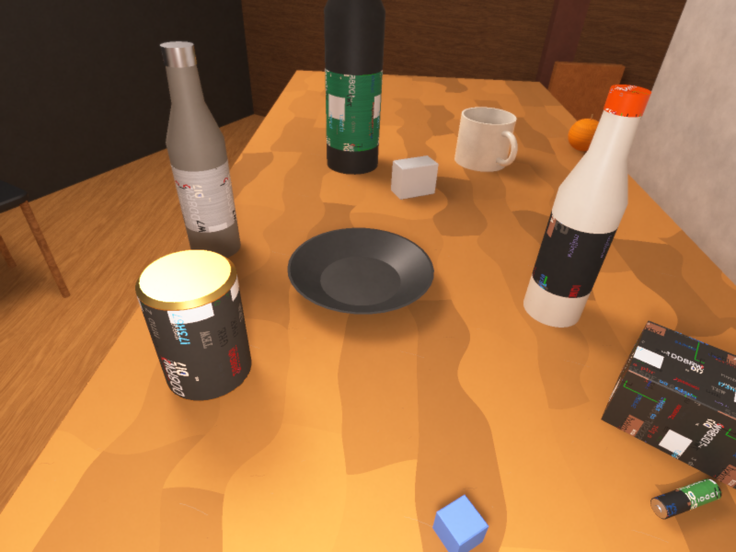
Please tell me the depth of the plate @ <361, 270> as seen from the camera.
The z-distance from the camera to the plate @ <361, 270> is 543 mm.
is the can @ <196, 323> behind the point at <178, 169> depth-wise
no
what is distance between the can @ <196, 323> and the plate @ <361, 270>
distance from the can @ <196, 323> to the plate @ <361, 270> is roughly 240 mm
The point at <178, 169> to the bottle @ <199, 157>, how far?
Between the point at <178, 169> and the bottle @ <199, 157>, the distance is 30 mm.
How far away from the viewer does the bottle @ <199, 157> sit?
Seen from the camera, the bottle @ <199, 157> lies at a depth of 479 mm.
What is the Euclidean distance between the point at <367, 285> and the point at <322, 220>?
The point at <367, 285> and the point at <322, 220> sit about 162 mm from each other.
